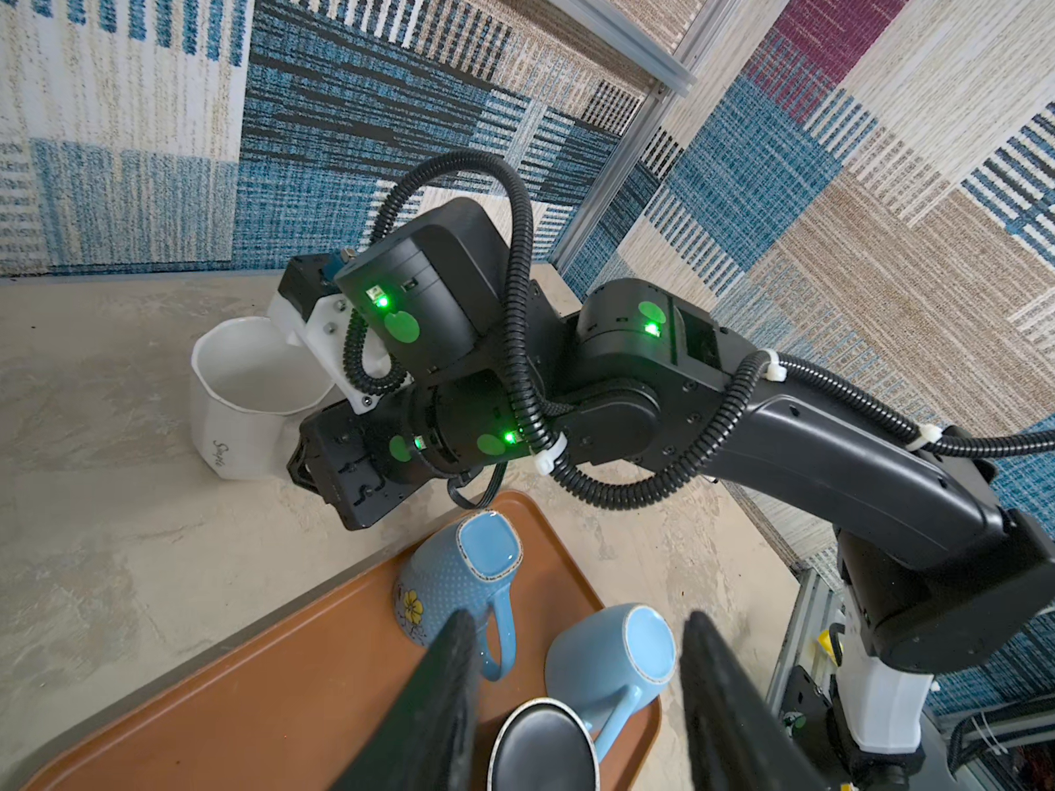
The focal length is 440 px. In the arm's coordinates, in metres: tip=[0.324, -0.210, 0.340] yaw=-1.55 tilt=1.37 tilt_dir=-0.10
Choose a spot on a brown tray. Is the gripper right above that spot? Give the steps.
Brown tray: at (270, 720)
Where the gripper would land: below the image
Error right in the image ≈ -0.048 m
Error up in the image ≈ 0.051 m
Image right, in the arm's axes = (cos(yaw), sin(yaw)) = (cos(-1.55), sin(-1.55)) = (0.021, -1.000)
Image up, in the arm's axes = (-sin(yaw), cos(yaw)) = (1.000, 0.021)
Move = error right × image right + error up × image up = -0.048 × (0.021, -1.000) + 0.051 × (1.000, 0.021) = (0.050, 0.049) m
New position = tip + move = (0.324, -0.210) + (0.050, 0.049) = (0.374, -0.161) m
Length of the move = √(0.050² + 0.049²) = 0.070 m
Lined up (within 0.02 m)? 0.070 ≥ 0.02, so no
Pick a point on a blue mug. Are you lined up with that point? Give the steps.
Blue mug: at (458, 572)
Where the gripper would land: below the image
Error right in the image ≈ 0.028 m
Error up in the image ≈ 0.124 m
Image right, in the arm's axes = (cos(yaw), sin(yaw)) = (cos(-1.55), sin(-1.55)) = (0.021, -1.000)
Image up, in the arm's axes = (-sin(yaw), cos(yaw)) = (1.000, 0.021)
Move = error right × image right + error up × image up = 0.028 × (0.021, -1.000) + 0.124 × (1.000, 0.021) = (0.125, -0.025) m
New position = tip + move = (0.324, -0.210) + (0.125, -0.025) = (0.449, -0.235) m
Length of the move = √(0.125² + (-0.025)²) = 0.127 m
Lined up (within 0.02 m)? 0.127 ≥ 0.02, so no
